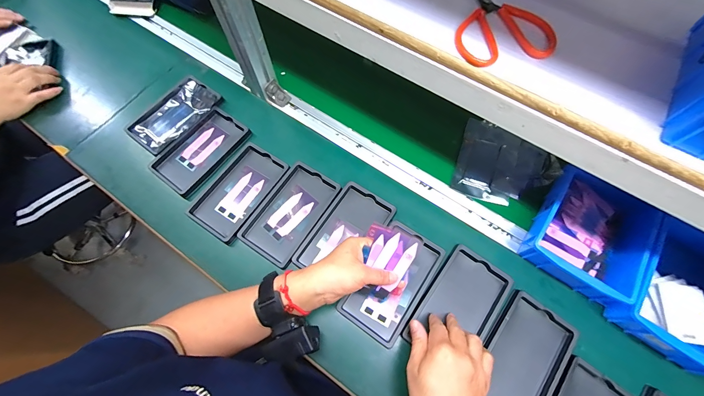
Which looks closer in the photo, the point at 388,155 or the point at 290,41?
the point at 388,155

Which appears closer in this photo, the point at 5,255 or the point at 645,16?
the point at 645,16

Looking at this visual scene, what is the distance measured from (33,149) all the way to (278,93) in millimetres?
547

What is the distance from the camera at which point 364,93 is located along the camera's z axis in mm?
876

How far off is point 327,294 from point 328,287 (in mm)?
11

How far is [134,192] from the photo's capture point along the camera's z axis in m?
0.494

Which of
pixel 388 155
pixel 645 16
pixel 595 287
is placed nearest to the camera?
pixel 645 16

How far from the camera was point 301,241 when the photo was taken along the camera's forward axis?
0.454 meters

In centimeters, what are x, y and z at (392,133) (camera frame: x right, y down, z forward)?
(13.0, -20.6, 94.5)

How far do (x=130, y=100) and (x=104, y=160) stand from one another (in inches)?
5.00

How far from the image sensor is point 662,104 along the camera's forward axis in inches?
11.52

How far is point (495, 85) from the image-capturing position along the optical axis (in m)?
0.301

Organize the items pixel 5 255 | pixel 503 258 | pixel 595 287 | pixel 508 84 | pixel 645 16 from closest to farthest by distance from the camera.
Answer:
pixel 508 84
pixel 645 16
pixel 595 287
pixel 503 258
pixel 5 255

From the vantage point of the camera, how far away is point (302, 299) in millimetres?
353

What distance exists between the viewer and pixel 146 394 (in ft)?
0.712

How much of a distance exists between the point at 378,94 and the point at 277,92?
40.3cm

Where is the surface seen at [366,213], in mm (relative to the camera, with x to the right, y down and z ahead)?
(23, 25, 480)

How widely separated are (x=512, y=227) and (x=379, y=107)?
560 mm

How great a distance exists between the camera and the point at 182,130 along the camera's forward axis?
53.1 cm

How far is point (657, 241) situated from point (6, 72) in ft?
3.496

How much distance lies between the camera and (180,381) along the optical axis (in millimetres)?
240

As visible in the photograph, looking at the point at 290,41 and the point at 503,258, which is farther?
the point at 290,41

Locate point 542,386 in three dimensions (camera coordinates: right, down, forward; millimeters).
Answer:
(251, 248, 392)
